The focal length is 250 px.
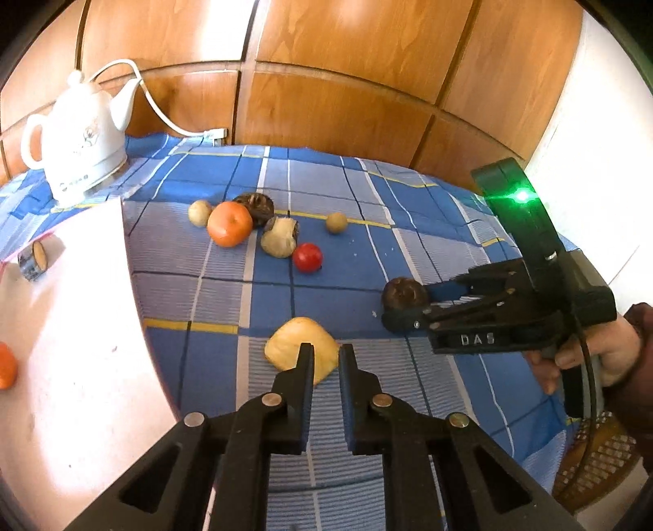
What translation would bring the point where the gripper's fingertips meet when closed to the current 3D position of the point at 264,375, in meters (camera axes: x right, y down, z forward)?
(-0.039, 0.024, 0.023)

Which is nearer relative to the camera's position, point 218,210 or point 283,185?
point 218,210

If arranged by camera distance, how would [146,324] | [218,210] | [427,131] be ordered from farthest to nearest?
[427,131]
[218,210]
[146,324]

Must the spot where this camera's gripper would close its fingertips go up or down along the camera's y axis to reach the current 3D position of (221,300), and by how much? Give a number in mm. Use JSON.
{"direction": "up", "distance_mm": 23}

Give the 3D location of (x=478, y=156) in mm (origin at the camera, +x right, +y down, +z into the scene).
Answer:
(390, -324, 486)

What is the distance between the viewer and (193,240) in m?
0.215

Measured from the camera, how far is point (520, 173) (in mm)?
86

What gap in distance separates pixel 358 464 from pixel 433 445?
0.297ft

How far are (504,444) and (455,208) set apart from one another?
0.382 metres

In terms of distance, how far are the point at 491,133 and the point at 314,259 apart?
0.588 m

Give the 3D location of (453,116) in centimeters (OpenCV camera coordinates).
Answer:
(28.4, -37.3, 40.8)

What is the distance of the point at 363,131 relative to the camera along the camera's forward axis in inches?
17.09

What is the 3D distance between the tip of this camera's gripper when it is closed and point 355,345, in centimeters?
6.2

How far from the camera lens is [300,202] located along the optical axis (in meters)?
0.298

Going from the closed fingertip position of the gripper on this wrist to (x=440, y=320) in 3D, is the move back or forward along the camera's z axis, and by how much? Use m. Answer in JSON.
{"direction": "forward", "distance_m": 0.019}

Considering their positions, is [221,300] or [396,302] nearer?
[221,300]

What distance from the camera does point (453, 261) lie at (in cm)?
30.4

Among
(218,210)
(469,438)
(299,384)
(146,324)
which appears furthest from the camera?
(218,210)

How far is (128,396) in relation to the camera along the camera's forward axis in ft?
0.365

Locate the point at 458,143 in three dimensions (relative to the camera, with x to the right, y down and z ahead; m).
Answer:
(0.317, -0.333, 0.461)

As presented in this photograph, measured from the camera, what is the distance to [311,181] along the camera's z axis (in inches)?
13.49

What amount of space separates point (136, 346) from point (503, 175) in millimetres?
242

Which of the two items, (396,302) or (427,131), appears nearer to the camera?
(396,302)

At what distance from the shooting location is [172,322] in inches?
6.21

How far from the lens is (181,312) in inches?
6.50

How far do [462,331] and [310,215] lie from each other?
21.7cm

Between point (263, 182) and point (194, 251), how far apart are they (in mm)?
154
